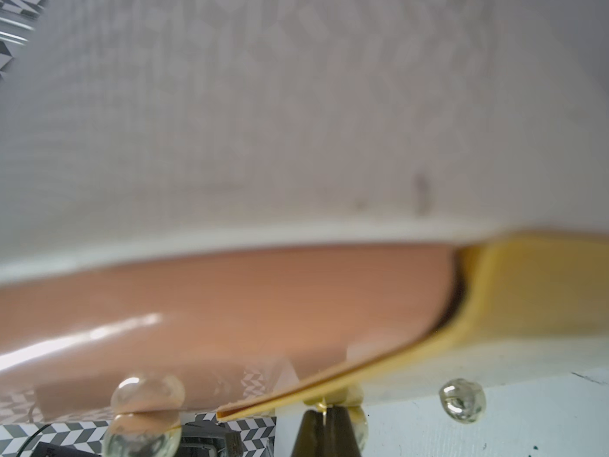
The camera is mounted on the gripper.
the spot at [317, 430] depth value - 8 centimetres.
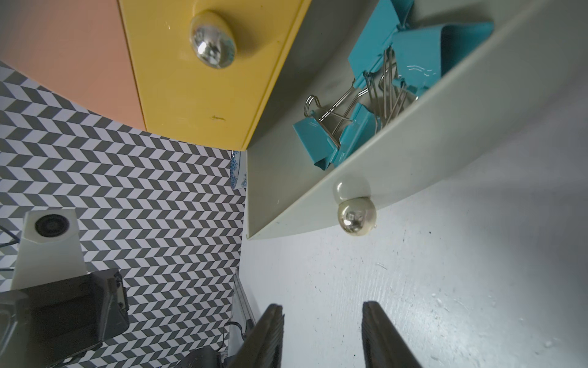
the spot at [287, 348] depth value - 29 centimetres.
